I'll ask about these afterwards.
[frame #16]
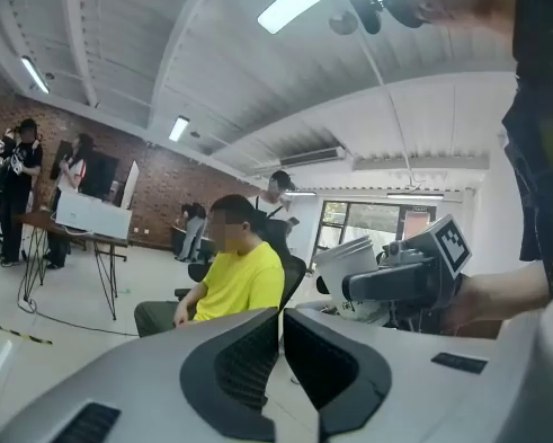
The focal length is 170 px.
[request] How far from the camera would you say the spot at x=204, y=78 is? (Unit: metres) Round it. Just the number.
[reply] 2.0
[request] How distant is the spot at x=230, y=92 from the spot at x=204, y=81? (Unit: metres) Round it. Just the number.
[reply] 0.4
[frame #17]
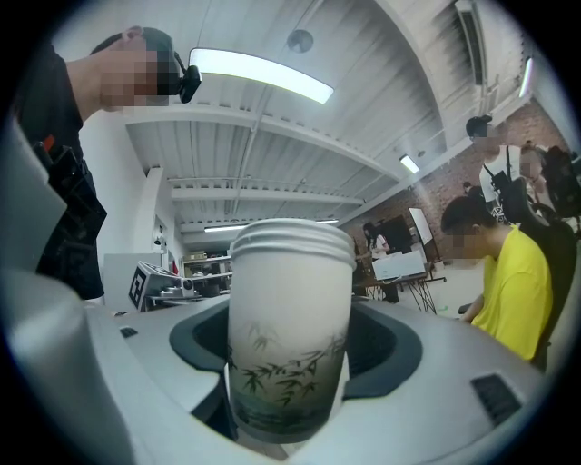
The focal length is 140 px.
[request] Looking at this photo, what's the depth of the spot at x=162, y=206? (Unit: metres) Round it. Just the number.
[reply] 1.6
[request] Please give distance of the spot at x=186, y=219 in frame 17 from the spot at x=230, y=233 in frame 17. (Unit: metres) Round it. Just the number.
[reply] 1.4
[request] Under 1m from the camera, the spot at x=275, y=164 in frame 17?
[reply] no
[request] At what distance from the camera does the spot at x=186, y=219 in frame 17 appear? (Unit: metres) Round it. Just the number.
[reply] 3.3
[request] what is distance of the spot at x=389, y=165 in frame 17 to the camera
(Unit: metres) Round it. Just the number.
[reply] 2.9
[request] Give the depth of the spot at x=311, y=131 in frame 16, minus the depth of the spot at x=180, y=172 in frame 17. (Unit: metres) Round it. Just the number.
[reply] 1.0
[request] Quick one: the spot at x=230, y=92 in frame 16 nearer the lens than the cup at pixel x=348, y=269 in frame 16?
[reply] no
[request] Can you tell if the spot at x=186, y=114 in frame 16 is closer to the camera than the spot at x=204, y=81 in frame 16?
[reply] no
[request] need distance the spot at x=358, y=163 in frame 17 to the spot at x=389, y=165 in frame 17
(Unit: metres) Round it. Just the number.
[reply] 1.1
